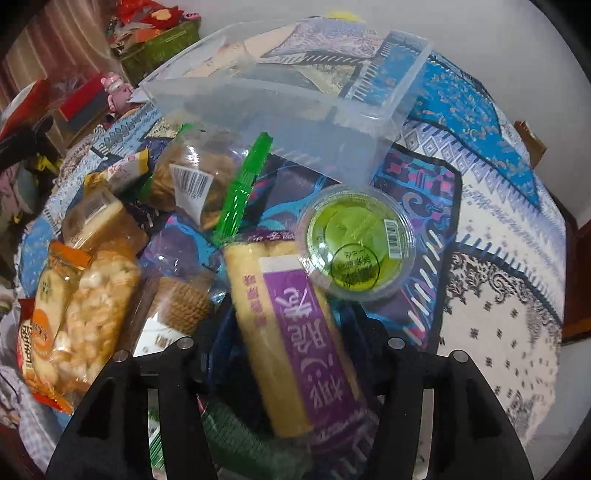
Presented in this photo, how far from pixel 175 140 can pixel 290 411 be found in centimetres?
17.7

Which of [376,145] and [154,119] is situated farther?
[154,119]

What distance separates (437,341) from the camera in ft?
0.321

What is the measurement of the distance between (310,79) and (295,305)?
245 mm

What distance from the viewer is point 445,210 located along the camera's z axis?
137mm

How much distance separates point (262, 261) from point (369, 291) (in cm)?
4.9

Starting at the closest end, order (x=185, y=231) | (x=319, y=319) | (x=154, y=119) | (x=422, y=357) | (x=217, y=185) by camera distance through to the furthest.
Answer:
(x=422, y=357)
(x=319, y=319)
(x=217, y=185)
(x=185, y=231)
(x=154, y=119)

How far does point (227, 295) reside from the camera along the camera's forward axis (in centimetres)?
10.4

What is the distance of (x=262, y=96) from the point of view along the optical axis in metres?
0.108

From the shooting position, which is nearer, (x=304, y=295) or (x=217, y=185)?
(x=304, y=295)

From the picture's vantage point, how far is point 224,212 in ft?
0.405

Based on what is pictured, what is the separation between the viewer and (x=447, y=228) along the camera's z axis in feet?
0.433

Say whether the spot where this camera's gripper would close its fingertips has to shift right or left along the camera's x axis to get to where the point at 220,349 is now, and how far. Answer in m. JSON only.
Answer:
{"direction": "left", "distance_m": 0.027}

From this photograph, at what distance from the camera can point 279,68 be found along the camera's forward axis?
0.775 ft

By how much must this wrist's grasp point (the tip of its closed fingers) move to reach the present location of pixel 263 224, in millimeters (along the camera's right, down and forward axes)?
(-17, -50, 15)

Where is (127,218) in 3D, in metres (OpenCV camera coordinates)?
(-0.109, -0.018, 0.125)

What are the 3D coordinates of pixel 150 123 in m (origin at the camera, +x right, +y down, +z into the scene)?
(-0.201, -0.178, 0.253)

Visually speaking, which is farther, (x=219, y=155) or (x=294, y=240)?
(x=219, y=155)

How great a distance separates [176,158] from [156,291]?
0.280ft

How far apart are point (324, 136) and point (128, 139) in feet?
0.981

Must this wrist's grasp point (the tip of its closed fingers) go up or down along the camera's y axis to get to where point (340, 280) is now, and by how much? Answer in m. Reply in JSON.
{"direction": "up", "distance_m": 0.021}

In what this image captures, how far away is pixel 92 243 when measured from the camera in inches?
4.08

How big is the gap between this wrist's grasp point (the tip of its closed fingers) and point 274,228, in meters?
0.050

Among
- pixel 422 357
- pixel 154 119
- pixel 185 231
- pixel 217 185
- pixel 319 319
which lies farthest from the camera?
pixel 154 119

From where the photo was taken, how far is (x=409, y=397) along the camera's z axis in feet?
0.161

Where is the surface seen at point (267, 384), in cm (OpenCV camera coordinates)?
(-0.8, 5.4, 7.7)

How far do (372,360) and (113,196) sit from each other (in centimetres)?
18.4
